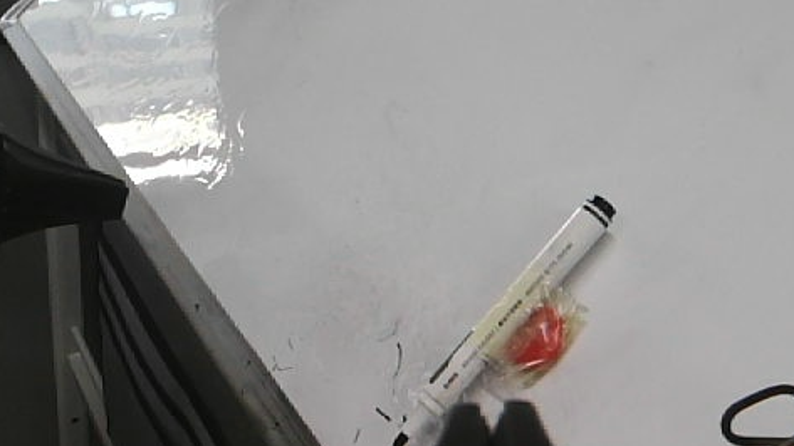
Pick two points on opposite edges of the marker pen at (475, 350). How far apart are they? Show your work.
Real size ~ 14.2 cm
Opposite edges: (393, 444), (607, 201)
Size in pixels = sqrt((607 - 393)**2 + (444 - 201)**2) = 324 px
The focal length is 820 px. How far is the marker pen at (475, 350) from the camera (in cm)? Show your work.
Distance = focal length * real size / size in pixels = 820 * 14.2 / 324 = 35.9 cm
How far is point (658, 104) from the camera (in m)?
0.387
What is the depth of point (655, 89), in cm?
39.2
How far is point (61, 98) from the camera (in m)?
0.673
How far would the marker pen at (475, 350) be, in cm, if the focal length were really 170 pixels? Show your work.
Distance = focal length * real size / size in pixels = 170 * 14.2 / 324 = 7.5 cm
